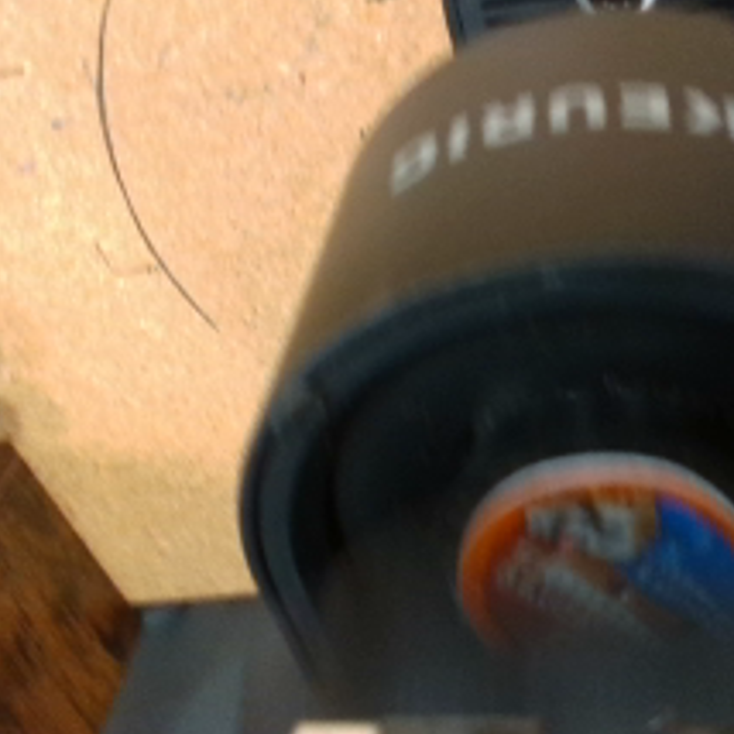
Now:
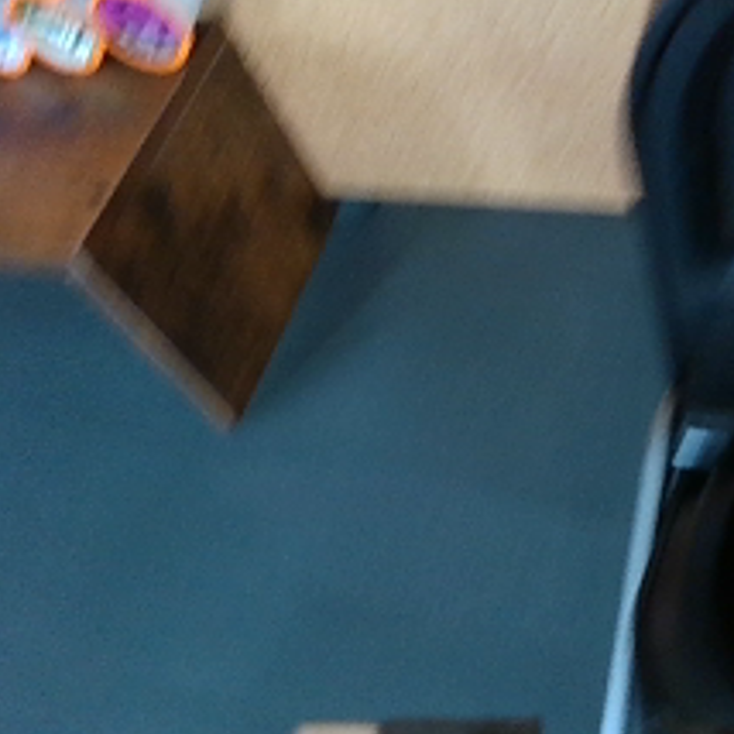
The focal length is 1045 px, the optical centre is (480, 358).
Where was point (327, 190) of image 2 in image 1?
[134, 594]
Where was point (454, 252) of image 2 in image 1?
[265, 640]
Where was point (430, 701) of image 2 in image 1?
out of view
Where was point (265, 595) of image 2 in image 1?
out of view
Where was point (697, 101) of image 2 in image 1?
[311, 521]
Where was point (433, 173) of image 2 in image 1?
[239, 561]
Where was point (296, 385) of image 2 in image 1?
out of view
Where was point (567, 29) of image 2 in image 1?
hidden
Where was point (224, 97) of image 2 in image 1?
[13, 514]
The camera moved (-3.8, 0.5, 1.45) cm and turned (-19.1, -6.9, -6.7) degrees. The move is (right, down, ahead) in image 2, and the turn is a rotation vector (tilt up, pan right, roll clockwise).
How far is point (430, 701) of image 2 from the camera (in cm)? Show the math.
In image 1: out of view, so can't triangulate
Depth by eye ~ 45.4 cm
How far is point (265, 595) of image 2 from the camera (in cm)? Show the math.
In image 1: out of view, so can't triangulate
Depth by eye ~ 50.5 cm
